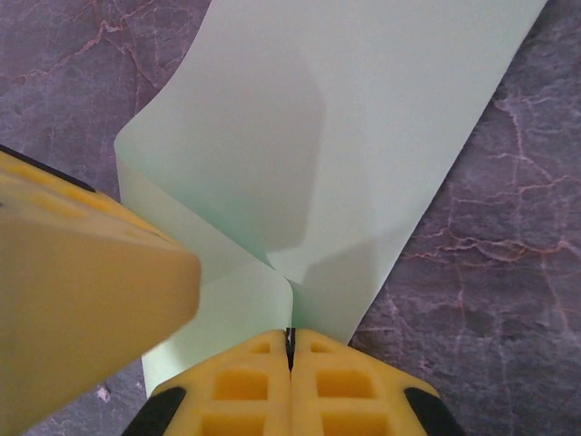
**what depth is pixel <173, 290> at
(Unit: cm) Number only.**
6.8

**Is pixel <459, 200> more remote from the camera than pixel <88, 104>?**
No

**From the camera, how far is pixel <381, 59>, in cm? Number only.**
9.3

